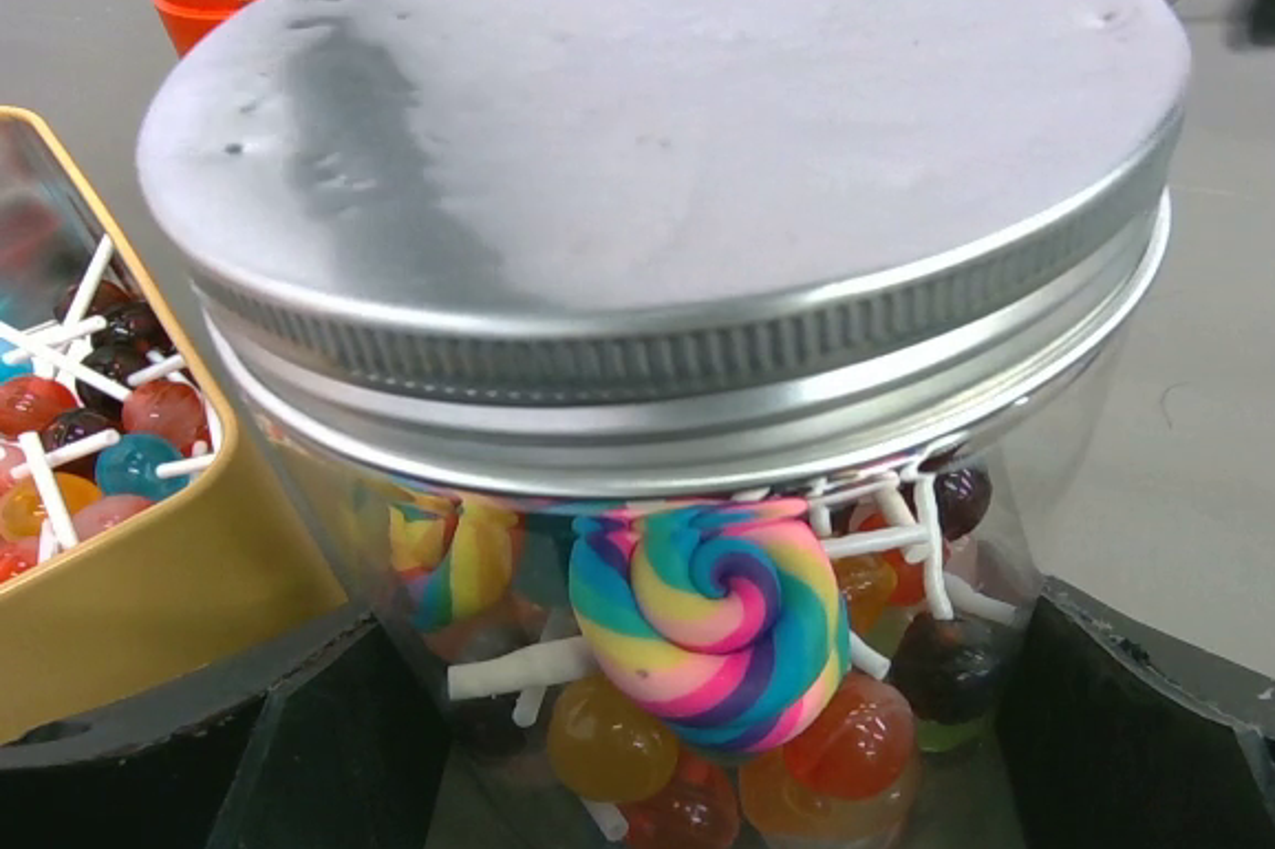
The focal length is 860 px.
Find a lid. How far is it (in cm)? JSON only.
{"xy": [629, 208], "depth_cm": 5.6}
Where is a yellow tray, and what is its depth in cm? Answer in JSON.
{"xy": [217, 570], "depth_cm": 11.4}
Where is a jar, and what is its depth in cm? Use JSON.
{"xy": [669, 289], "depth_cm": 5.1}
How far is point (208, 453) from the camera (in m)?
0.159
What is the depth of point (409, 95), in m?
0.066
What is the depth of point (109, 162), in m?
0.248
